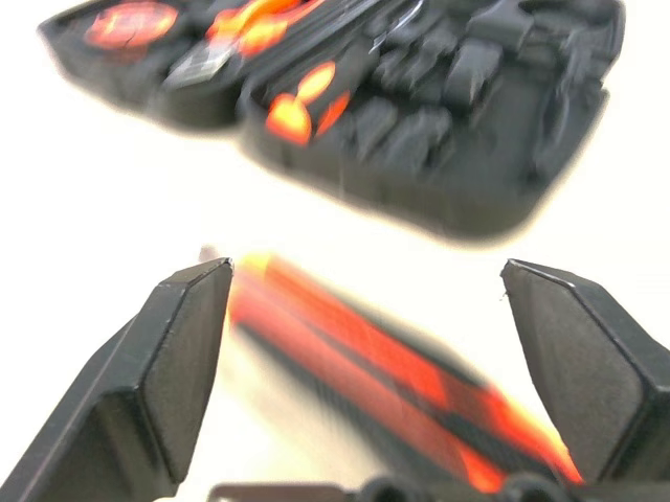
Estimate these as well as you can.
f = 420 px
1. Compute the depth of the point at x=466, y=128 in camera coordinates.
8.5 in
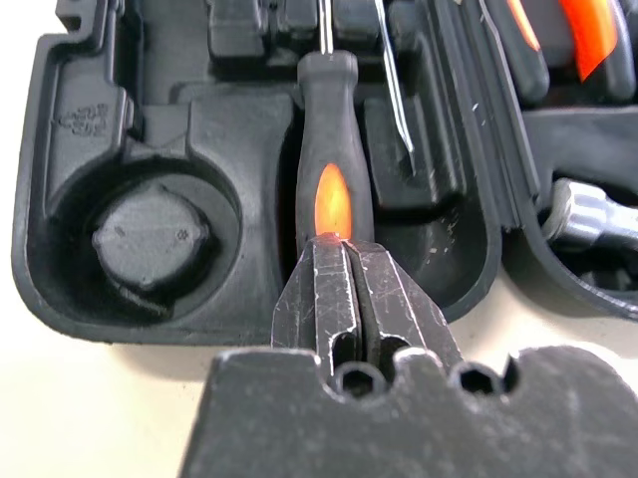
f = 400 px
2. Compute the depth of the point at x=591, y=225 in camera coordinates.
4.9 in
